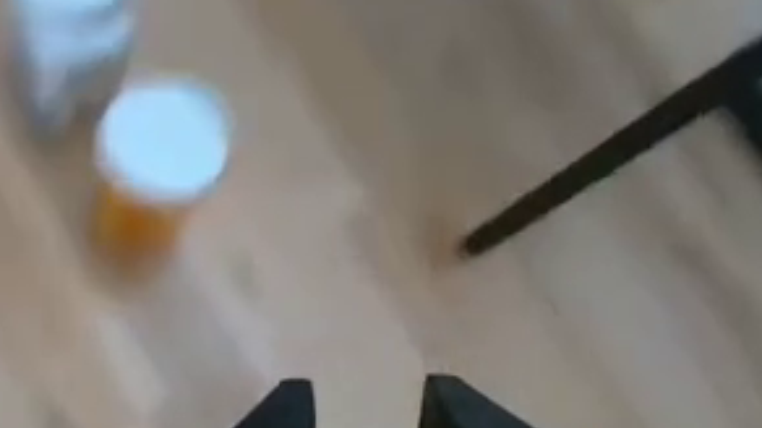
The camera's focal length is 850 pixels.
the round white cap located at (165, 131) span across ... 0.047 m
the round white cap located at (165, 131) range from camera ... 0.307 m
